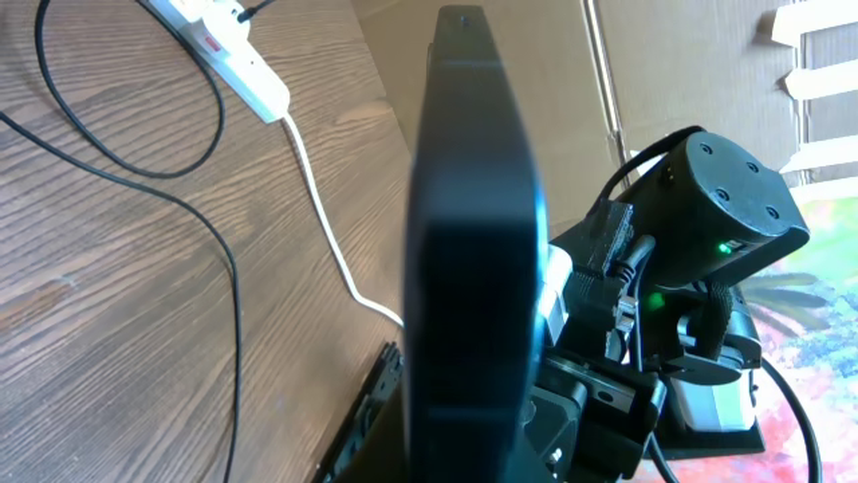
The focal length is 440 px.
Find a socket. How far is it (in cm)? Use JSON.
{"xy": [204, 20], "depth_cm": 46.7}
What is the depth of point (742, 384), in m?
0.263
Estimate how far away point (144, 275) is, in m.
0.404
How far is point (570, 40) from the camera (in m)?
0.815
